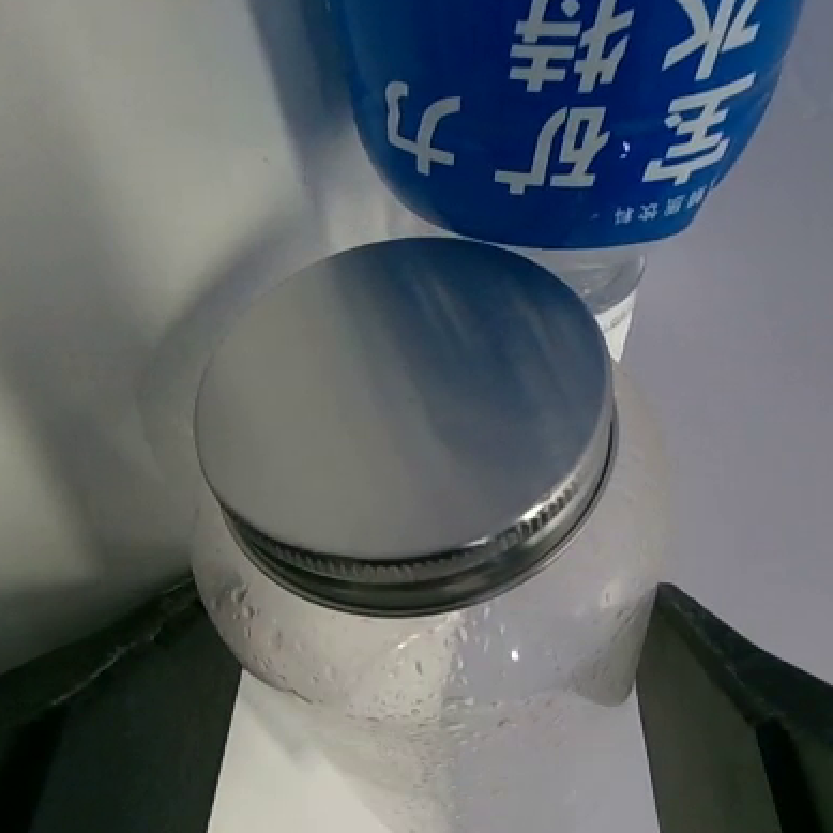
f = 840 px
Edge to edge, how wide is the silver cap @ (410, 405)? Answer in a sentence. A grasp on the silver cap @ (410, 405) requires a jaw opening of about 48 mm.
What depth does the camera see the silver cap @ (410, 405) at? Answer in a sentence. Along the camera's viewing axis, the silver cap @ (410, 405) is 100 mm out.
